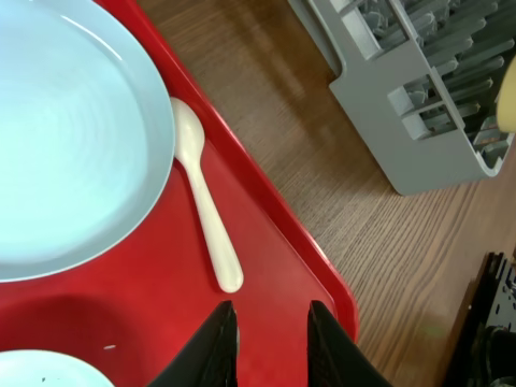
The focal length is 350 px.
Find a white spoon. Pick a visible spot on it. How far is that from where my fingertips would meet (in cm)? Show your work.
Where the fingertips would meet: at (271, 318), depth: about 9.5 cm
White spoon: at (189, 128), depth: about 26.4 cm
Ahead = object depth - fingertip depth = 26.4 - 9.5 = 16.9 cm
Right of the fingertips: about -6.3 cm
Down from the fingertips: about -8.4 cm
Distance = sqrt(ahead^2 + right^2 + down^2) = sqrt(16.9^2 + (-6.3)^2 + (-8.4)^2) = 19.9 cm
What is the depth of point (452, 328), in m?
0.441
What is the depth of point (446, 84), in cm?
42.3
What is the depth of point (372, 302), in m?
0.368
